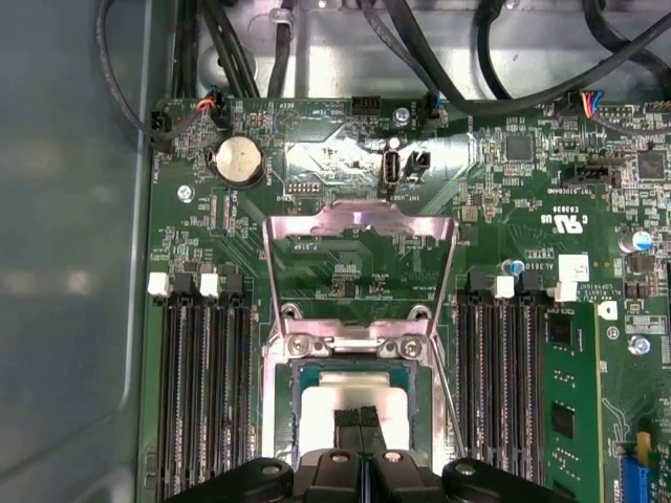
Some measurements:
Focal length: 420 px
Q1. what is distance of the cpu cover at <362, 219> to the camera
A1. about 17.4 centimeters

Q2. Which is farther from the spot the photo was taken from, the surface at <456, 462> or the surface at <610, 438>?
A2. the surface at <610, 438>

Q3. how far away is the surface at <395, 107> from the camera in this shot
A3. about 18.6 centimeters

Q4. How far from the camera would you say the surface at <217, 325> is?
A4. about 17.4 centimeters

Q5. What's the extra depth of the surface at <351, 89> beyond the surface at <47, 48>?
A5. about 7.8 centimeters

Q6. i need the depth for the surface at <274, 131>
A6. about 18.5 centimeters

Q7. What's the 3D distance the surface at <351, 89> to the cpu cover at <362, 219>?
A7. about 7.1 centimeters

